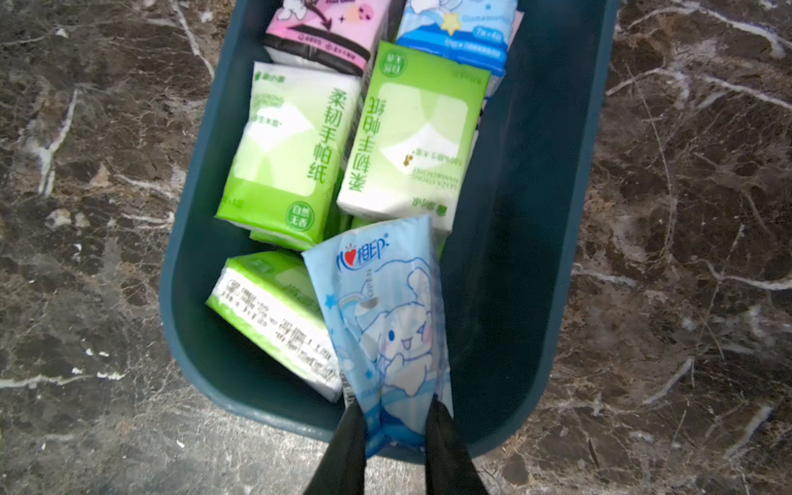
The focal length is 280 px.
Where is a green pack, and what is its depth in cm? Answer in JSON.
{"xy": [276, 201], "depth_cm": 12.3}
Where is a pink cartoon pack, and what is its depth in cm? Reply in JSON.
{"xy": [320, 33], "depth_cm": 12.9}
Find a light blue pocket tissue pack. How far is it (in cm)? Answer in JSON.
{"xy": [375, 269], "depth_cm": 10.0}
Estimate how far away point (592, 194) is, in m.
0.186
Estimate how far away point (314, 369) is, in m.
0.124
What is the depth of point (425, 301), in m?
0.096
